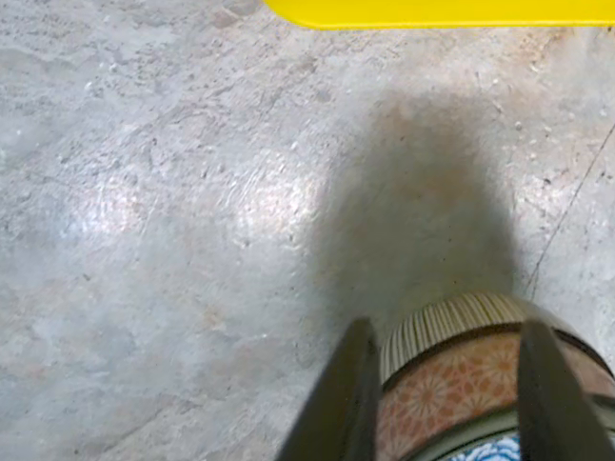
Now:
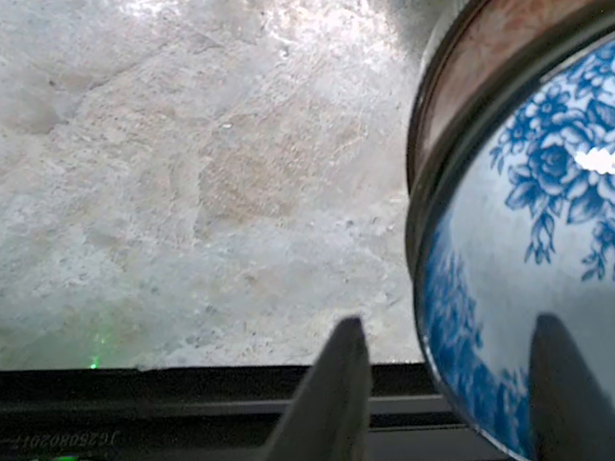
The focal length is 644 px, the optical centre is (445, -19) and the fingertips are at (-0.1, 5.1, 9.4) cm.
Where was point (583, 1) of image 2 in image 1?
[413, 441]
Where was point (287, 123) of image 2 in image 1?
[248, 452]
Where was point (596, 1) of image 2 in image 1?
[419, 444]
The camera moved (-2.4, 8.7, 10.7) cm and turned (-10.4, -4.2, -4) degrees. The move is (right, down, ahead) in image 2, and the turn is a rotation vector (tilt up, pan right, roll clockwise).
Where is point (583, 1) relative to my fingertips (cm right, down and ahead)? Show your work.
Match in image 1: (413, 441)
Lens distortion: small, but non-square pixels can throw off triangulation
Depth by eye ≈ 10.2 cm
Right of the camera = (x - centre x) * depth / focal length = (583 - 445) * 10.2 / 644 = 2.2 cm
Down from the camera = (y - centre y) * depth / focal length = (1 - (-19)) * 10.2 / 644 = 0.3 cm
Offset = (right, down, depth) - fingertips = (2.2, 0.3, 10.2) - (-0.1, 5.1, 9.4) = (2.3, -4.8, 0.8) cm
Between the fingers? no
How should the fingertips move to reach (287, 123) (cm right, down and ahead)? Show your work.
Match in image 1: (248, 452)
Lens distortion: small, but non-square pixels can throw off triangulation
Depth by eye ≈ 19.8 cm
Right of the camera ≈ -4.9 cm
Down from the camera ≈ 4.1 cm
Offset = (right, down, depth) - fingertips = (-4.9, 4.1, 19.8) - (-0.1, 5.1, 9.4) = (-4.8, -1.0, 10.4) cm
Between the fingers? no
